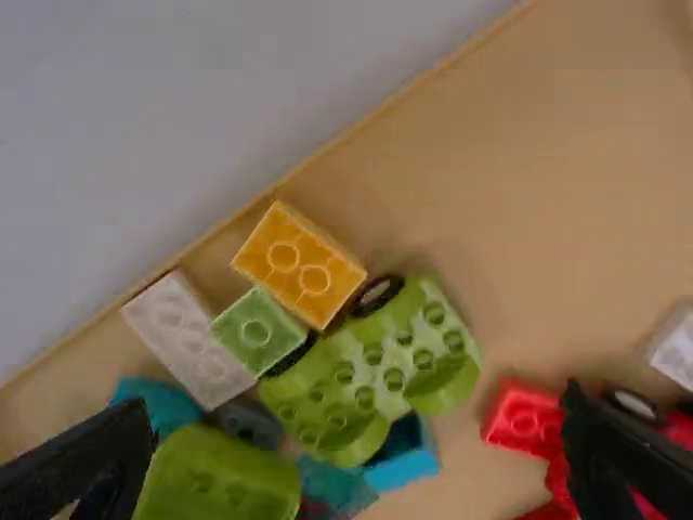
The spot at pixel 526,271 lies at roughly 19.7 cm from the camera.
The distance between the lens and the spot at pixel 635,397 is 19.4 cm.
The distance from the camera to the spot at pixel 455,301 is 20.2 cm.
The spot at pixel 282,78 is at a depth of 18.2 cm.
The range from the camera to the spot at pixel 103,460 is 7.7 cm.
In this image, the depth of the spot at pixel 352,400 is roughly 18.8 cm.
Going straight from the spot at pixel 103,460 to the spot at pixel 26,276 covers 17.9 cm.
